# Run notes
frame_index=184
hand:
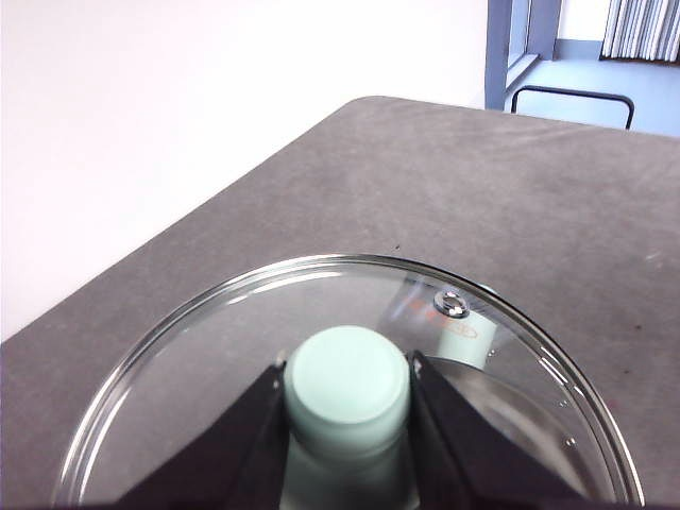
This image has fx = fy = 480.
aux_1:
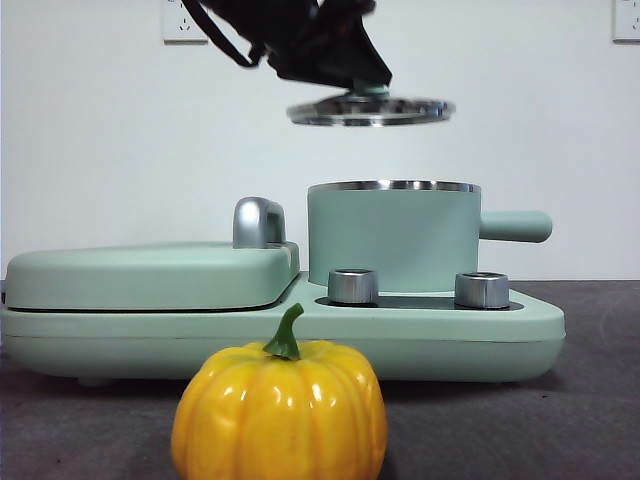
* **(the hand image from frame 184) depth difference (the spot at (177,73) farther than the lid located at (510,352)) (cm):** 42
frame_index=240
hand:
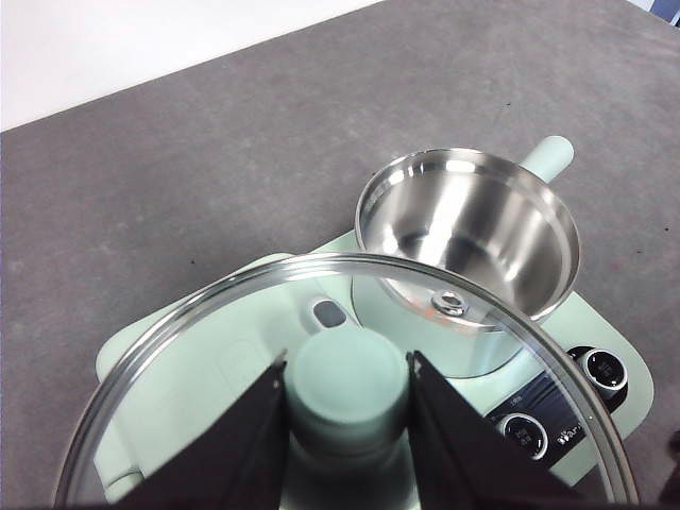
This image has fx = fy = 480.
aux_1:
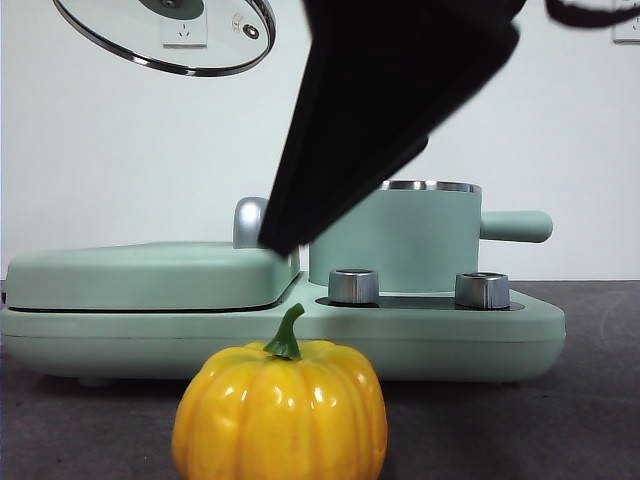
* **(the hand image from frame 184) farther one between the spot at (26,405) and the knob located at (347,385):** spot at (26,405)
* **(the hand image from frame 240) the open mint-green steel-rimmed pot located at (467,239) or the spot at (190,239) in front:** open mint-green steel-rimmed pot located at (467,239)
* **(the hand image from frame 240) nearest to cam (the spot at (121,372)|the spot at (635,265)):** spot at (121,372)
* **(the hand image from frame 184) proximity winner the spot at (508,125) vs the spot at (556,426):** spot at (556,426)
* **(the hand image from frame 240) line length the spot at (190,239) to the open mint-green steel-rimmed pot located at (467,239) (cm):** 27
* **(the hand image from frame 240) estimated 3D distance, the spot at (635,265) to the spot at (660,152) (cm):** 19
